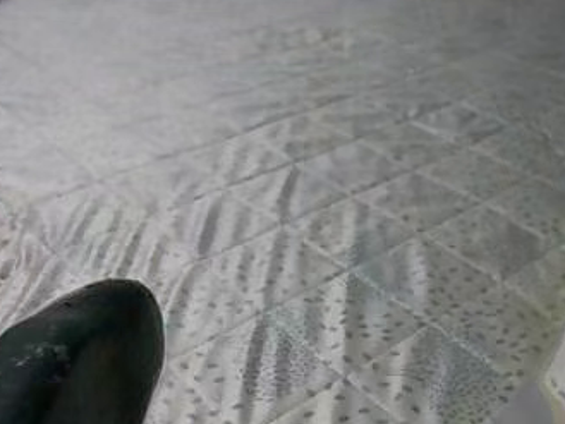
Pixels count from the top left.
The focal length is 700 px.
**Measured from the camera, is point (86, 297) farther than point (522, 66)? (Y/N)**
N

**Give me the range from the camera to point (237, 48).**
around 1.088 metres

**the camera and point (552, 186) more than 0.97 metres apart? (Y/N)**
N

